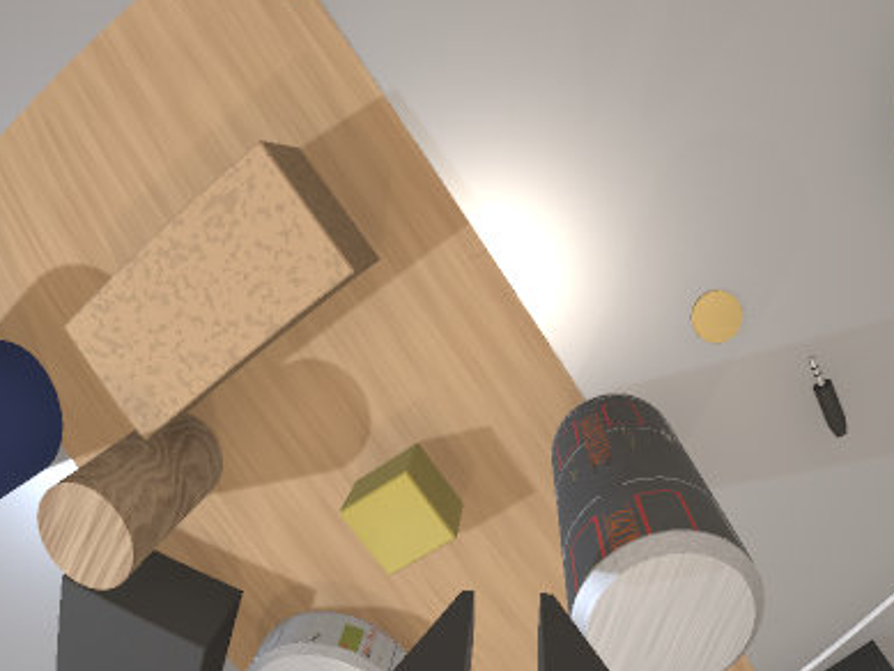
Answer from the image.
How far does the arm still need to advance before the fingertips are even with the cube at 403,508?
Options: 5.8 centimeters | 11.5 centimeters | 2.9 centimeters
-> 11.5 centimeters
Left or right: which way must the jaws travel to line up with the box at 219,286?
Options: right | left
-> left
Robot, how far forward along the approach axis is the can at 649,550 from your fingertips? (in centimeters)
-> 1.7 centimeters
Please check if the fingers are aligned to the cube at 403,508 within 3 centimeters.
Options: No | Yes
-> No
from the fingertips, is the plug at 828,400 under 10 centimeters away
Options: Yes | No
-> No
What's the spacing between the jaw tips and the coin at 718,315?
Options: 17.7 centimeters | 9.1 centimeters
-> 17.7 centimeters
